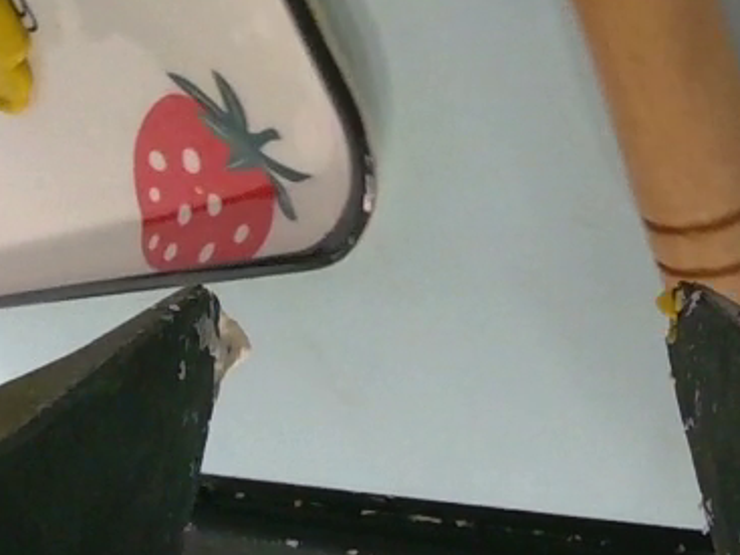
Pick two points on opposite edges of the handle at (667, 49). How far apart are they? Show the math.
Physical size ≈ 2.5 cm
Edge pixels: (597, 73), (727, 30)
Apparent size = √((727 − 597)² + (73 − 30)²) = 137 px
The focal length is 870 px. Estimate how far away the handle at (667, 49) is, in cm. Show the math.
Distance from the camera = focal length × physical size ÷ apparent size = 870 × 2.5 ÷ 137 = 15.9 cm
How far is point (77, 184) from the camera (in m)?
0.32
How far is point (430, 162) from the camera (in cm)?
23.4
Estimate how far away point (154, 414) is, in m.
0.12
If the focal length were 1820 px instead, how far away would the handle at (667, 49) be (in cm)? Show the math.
Distance from the camera = focal length × physical size ÷ apparent size = 1820 × 2.5 ÷ 137 = 33.2 cm
